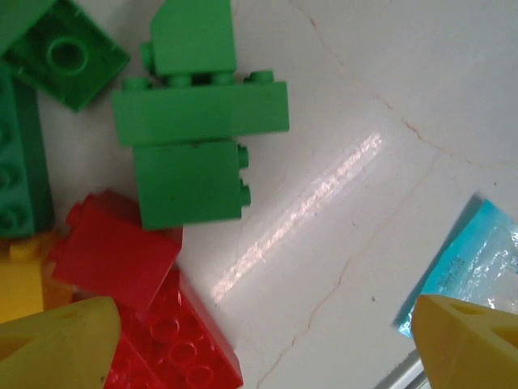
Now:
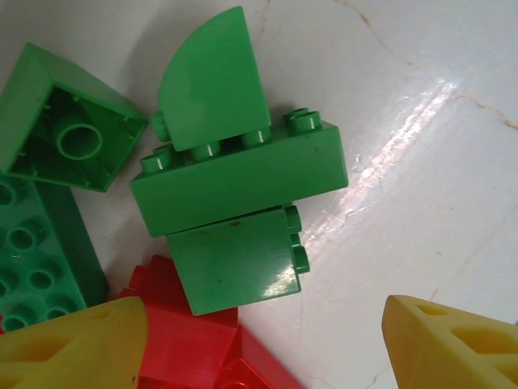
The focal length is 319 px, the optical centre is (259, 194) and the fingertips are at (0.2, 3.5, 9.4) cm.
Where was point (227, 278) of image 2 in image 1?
[179, 196]
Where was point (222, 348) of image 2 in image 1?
[163, 267]
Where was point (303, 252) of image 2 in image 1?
[247, 189]
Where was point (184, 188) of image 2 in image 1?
[157, 107]
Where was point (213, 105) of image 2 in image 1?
[194, 42]
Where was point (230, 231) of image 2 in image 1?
[190, 152]
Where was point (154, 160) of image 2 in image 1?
[135, 80]
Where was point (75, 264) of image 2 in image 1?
[31, 175]
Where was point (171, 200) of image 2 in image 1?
[144, 116]
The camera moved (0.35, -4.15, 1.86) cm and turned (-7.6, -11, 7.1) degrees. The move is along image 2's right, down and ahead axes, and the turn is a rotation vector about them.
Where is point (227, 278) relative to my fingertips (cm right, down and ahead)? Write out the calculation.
Same point in image 1: (179, 196)
Lens distortion: small
Corrected for the turn = (179, 196) rotated by (7.6, 11, -7.1) degrees = (240, 160)
Disparity in y = 160 - 278 = -118 px
Pixels from centre = 160 - 194 = -34 px
Depth = (focal length * move down - pixels from centre * move ahead) / disparity = (319 * (-4.15) - (-34) * 1.86) / (-118) = (-1323.85 - (-63.24)) / (-118) = -1260.61 / (-118) = 10.7 cm
Right of the camera = (x - centre x) * depth / focal length = (227 - 259) * 10.7 / 319 = -1.1 cm
Down from the camera = (y - centre y) * depth / focal length = (278 - 194) * 10.7 / 319 = 2.8 cm
From the fingertips = (right, down, depth) - fingertips = (-1.1, 2.8, 10.7) - (0.2, 3.5, 9.4) = (-1.3, -0.7, 1.3) cm
Is that point where the fingertips would close? maybe
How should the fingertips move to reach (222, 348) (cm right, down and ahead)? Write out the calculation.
Same point in image 1: (163, 267)
Lens distortion: small
Corrected for the turn = (163, 267) rotated by (7.6, 11, -7.1) degrees = (235, 229)
Disparity in y = 229 - 348 = -119 px
Pixels from centre = 229 - 194 = 35 px
Depth = (focal length * move down - pixels from centre * move ahead) / disparity = (319 * (-4.15) - 35 * 1.86) / (-119) = (-1323.85 - 65.1) / (-119) = -1388.95 / (-119) = 11.7 cm
Right of the camera = (x - centre x) * depth / focal length = (222 - 259) * 11.7 / 319 = -1.4 cm
Down from the camera = (y - centre y) * depth / focal length = (348 - 194) * 11.7 / 319 = 5.6 cm
From the fingertips = (right, down, depth) - fingertips = (-1.4, 5.6, 11.7) - (0.2, 3.5, 9.4) = (-1.6, 2.1, 2.3) cm
Is that point where the fingertips would close? no
